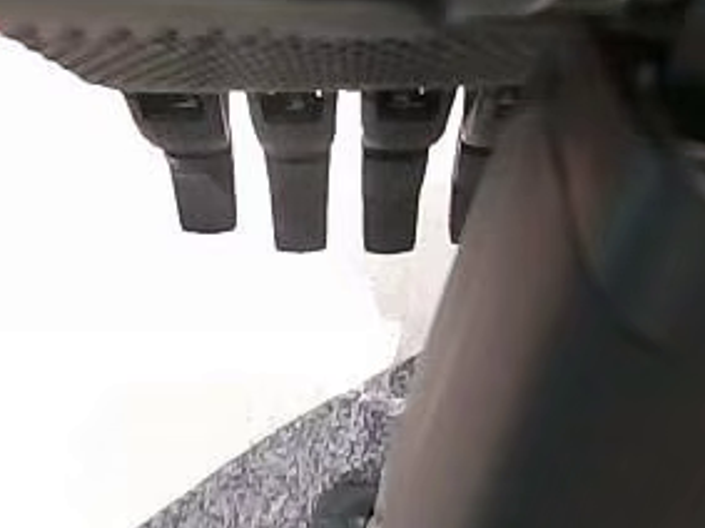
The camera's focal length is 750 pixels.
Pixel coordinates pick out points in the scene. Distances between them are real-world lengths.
The point at (534, 332) and the point at (526, 359) sit about 0.3 cm from each other.
The depth of the point at (589, 367) is 6.3 cm.
Between the point at (128, 75) and the point at (551, 409), the object deeper in the scene is the point at (128, 75).
The point at (534, 332) is at a depth of 6.6 cm.
Along the camera's viewing axis, the point at (389, 73) is 8.0 cm out.
From the lens, the point at (526, 359) is about 6.8 cm away.
In camera coordinates, the point at (656, 414) has a depth of 6.2 cm.
